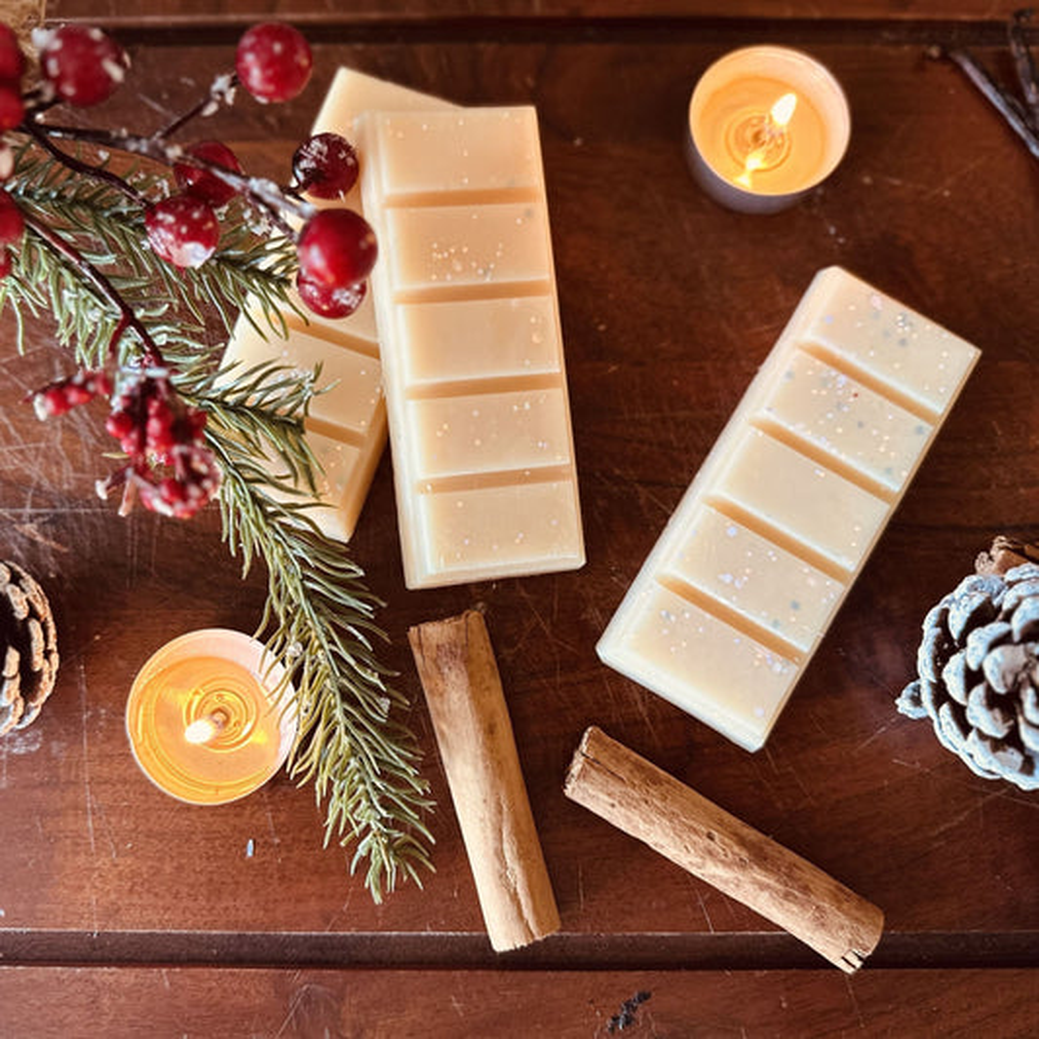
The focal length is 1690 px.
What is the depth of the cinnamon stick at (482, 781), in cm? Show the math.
Endpoints: (444, 620), (531, 944)
Physical size ~ 7.8 cm
Apparent size = sqrt((531 - 444)**2 + (944 - 620)**2) = 335 px
Distance from the camera = focal length * physical size / apparent size = 1690 * 7.8 / 335 = 39.3 cm
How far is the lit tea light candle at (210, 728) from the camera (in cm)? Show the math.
Endpoints: (210, 629), (210, 807)
Physical size ~ 4.2 cm
Apparent size = 807 - 629 = 178 px
Distance from the camera = focal length * physical size / apparent size = 1690 * 4.2 / 178 = 39.9 cm
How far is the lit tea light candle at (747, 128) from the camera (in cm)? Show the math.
Endpoints: (766, 45), (766, 214)
Physical size ~ 4.1 cm
Apparent size = 214 - 45 = 169 px
Distance from the camera = focal length * physical size / apparent size = 1690 * 4.1 / 169 = 41.0 cm
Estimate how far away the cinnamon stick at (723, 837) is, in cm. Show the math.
Endpoints: (573, 757), (876, 950)
Physical size ~ 8.4 cm
Apparent size = sqrt((876 - 573)**2 + (950 - 757)**2) = 359 px
Distance from the camera = focal length * physical size / apparent size = 1690 * 8.4 / 359 = 39.5 cm
